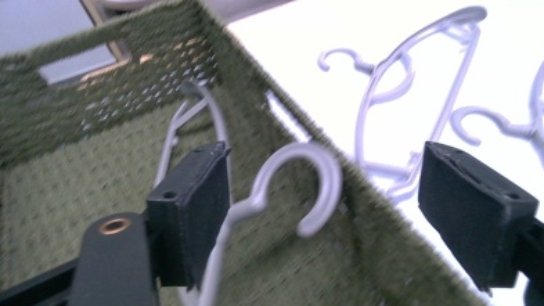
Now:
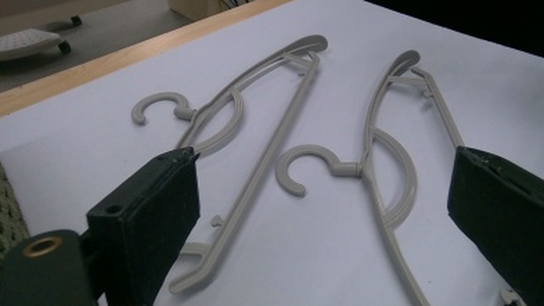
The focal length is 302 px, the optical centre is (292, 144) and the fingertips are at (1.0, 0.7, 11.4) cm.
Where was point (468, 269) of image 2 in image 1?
out of view
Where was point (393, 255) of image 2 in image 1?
out of view
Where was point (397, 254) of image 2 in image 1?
out of view
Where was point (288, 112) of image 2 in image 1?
[460, 74]
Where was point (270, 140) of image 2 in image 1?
[448, 97]
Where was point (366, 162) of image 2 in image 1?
[537, 126]
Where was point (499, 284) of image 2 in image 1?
out of view
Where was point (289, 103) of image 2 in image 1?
[460, 66]
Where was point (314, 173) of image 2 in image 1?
[487, 128]
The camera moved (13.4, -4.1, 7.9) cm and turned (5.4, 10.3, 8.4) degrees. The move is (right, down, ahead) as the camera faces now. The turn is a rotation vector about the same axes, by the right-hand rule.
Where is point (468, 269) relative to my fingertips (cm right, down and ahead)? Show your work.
In image 1: out of view, so can't triangulate
Estimated depth ~ 23.2 cm
Right of the camera ~ 13.7 cm
Down from the camera ~ 9.7 cm
From the fingertips = (right, down, depth) - fingertips = (13.7, 9.7, 23.2) - (1.0, 0.7, 11.4) = (12.7, 9.0, 11.8) cm
Between the fingers? no
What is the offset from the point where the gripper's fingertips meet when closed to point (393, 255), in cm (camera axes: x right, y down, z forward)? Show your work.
In image 1: out of view, so can't triangulate
Estimated depth ~ 23.5 cm
Right of the camera ~ 7.9 cm
Down from the camera ~ 8.8 cm
From the fingertips = (right, down, depth) - fingertips = (7.9, 8.8, 23.5) - (1.0, 0.7, 11.4) = (6.9, 8.1, 12.1) cm
Between the fingers? no
